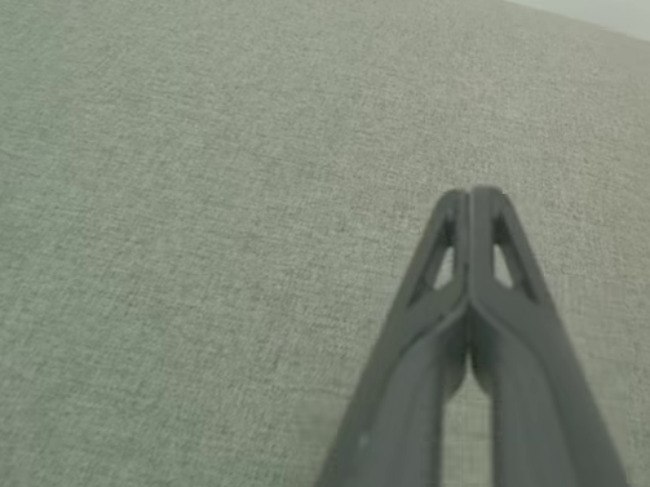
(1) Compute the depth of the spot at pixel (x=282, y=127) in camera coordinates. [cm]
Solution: 25.9 cm.
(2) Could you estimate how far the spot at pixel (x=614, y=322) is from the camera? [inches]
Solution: 8.1 in.
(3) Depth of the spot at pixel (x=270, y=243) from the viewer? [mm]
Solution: 218 mm.
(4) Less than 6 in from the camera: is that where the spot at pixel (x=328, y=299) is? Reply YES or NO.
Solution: NO.
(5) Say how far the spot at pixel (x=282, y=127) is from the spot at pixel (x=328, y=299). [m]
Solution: 0.086 m.
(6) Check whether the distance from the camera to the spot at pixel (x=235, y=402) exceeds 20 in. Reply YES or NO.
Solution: NO.
